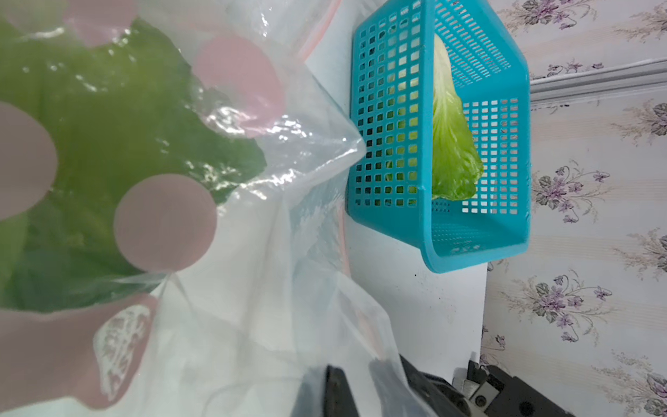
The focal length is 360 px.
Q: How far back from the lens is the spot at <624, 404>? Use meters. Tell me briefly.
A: Along the camera's viewing axis, the spot at <624, 404> is 0.627 meters out.
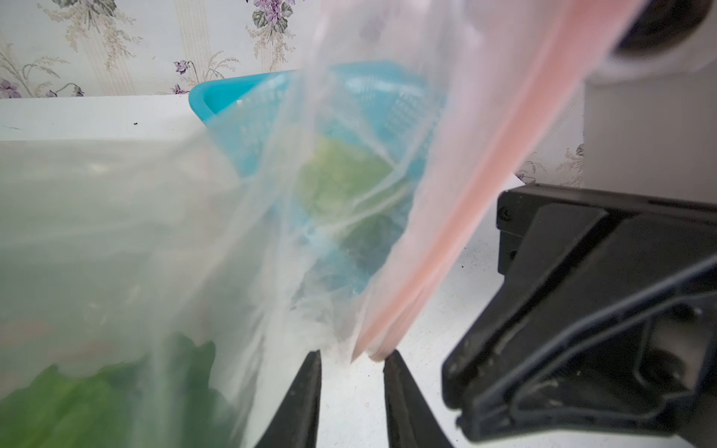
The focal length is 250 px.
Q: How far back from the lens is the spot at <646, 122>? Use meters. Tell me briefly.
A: Along the camera's viewing axis, the spot at <646, 122> is 0.078 meters out.
